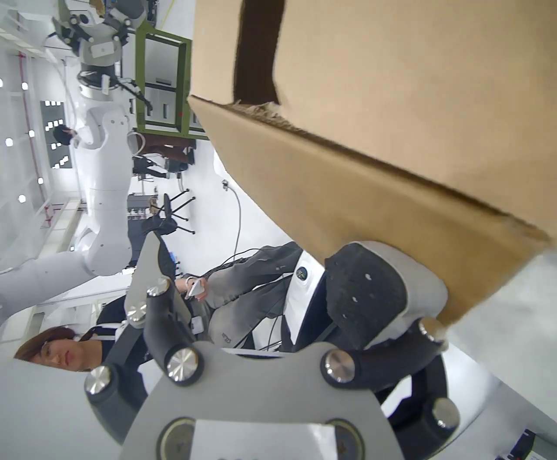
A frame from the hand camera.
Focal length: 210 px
Q: Is it the point at (x=188, y=183) or the point at (x=61, y=421) that's farther from the camera?
A: The point at (x=188, y=183) is the more distant one.
Q: In this image, which is closer: the point at (x=210, y=258) or the point at (x=186, y=230)?
A: That's the point at (x=210, y=258).
Q: When you look at this photo, can you tell me which of the two, the point at (x=348, y=127) or the point at (x=339, y=431), is positioned farther away from the camera that took it?
A: It would be the point at (x=348, y=127).
Q: Guess how far the point at (x=256, y=375) is from the lens. [inches]
A: Looks like 2.2 inches.
